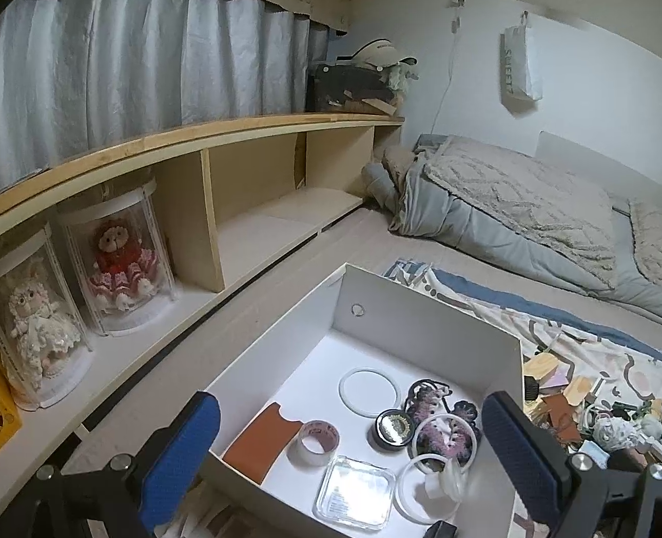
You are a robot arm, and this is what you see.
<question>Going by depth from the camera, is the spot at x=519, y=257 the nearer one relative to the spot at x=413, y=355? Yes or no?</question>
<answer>No.</answer>
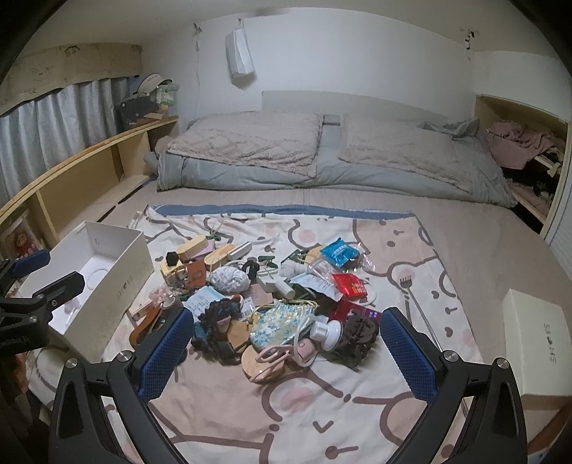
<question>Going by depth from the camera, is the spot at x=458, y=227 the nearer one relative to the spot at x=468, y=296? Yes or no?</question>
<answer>No.</answer>
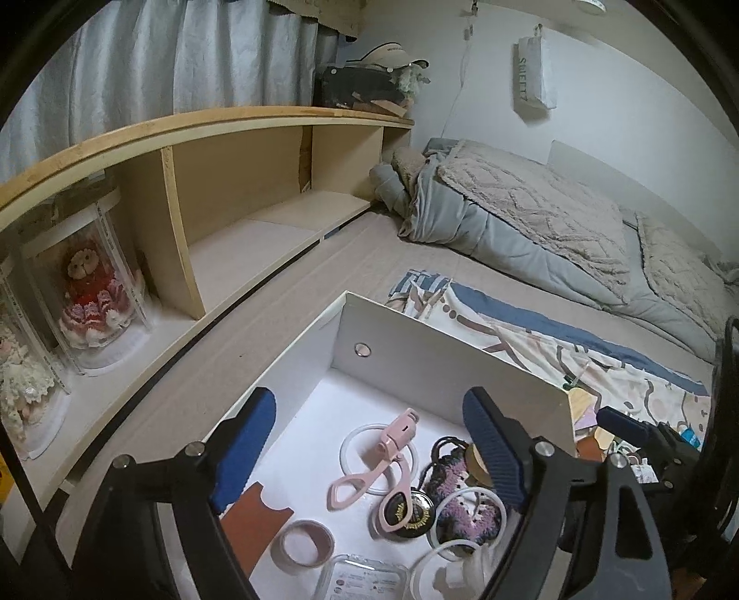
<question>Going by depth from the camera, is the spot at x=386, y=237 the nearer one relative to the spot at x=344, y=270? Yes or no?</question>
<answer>No.</answer>
